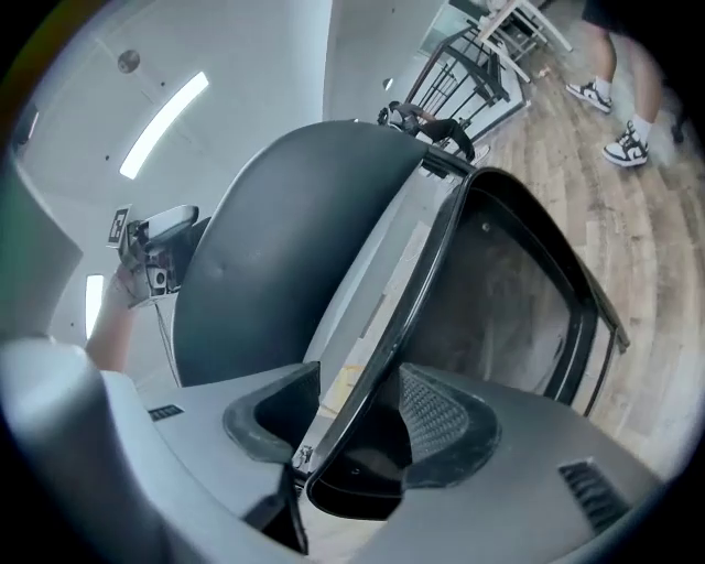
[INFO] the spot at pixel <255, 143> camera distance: 2.58 meters.
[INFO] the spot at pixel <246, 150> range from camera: 2.52 meters.
